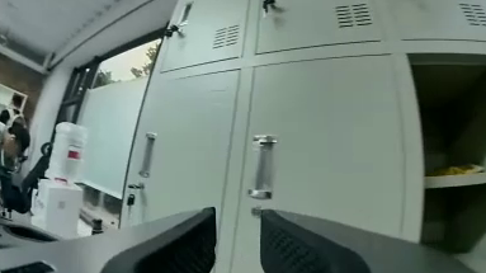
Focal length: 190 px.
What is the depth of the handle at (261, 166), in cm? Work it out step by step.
Physical size ~ 11.0 cm
Edge pixels: (259, 199), (264, 135)
Size in pixels = sqrt((264 - 259)**2 + (199 - 135)**2) = 64 px
Distance = focal length * physical size / size in pixels = 190 * 11.0 / 64 = 32.7 cm
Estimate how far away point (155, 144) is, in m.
0.45
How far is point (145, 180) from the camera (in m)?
0.43
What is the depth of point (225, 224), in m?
0.32
